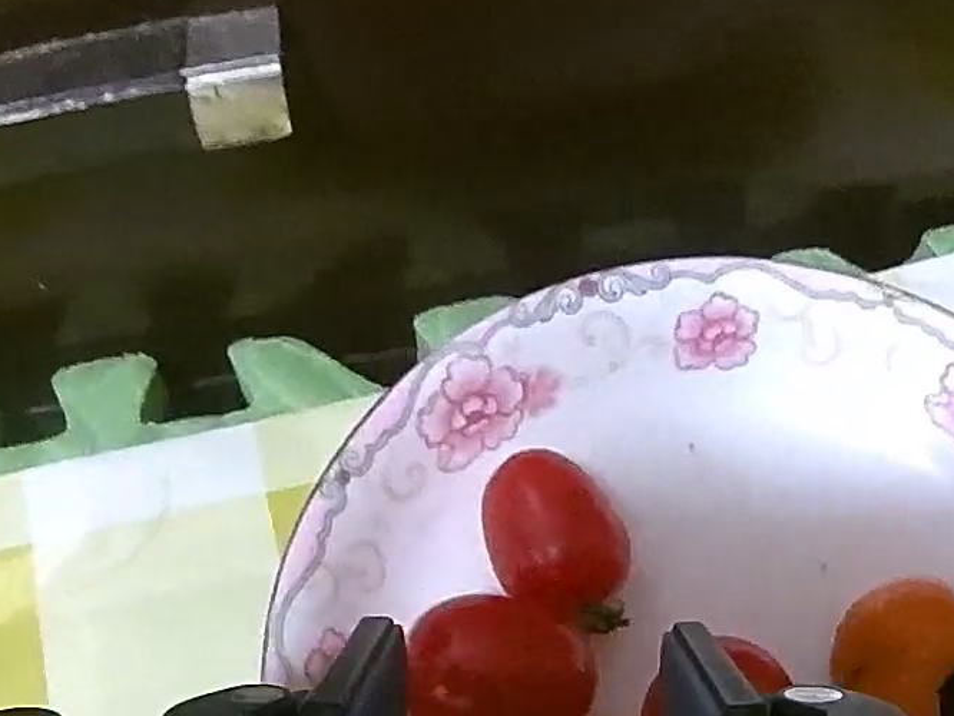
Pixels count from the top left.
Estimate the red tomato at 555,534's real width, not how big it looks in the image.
I'd say 3.1 cm.

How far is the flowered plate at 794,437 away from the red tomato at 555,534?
It comes to 6.8 cm.

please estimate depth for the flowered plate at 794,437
Looks like 23.8 cm.

